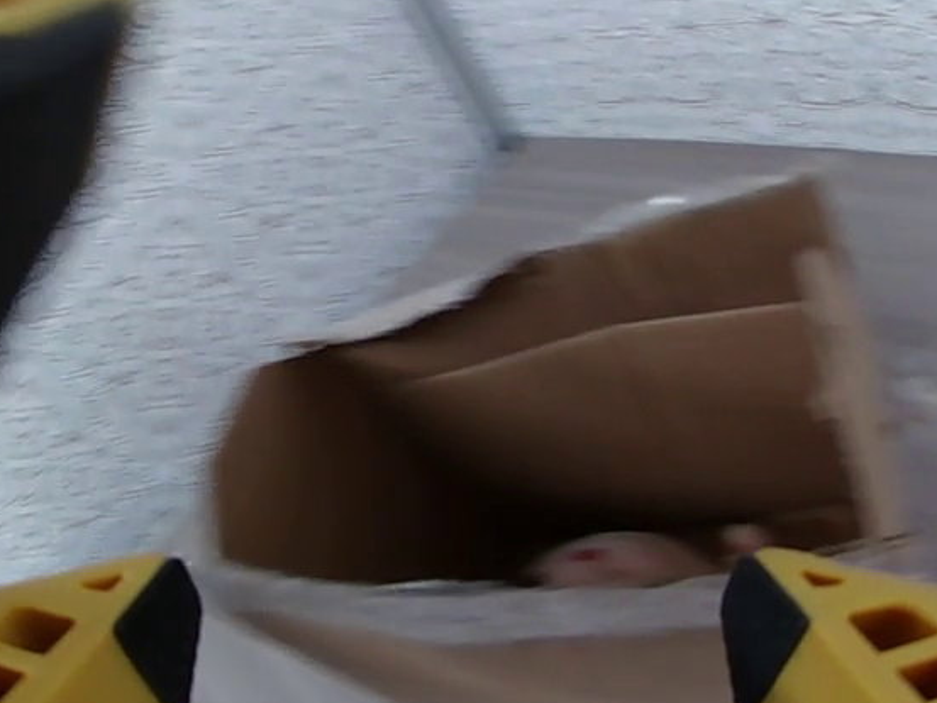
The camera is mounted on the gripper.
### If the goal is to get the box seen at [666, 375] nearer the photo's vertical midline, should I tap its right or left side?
right

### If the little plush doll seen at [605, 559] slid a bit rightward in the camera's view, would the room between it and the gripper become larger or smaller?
larger

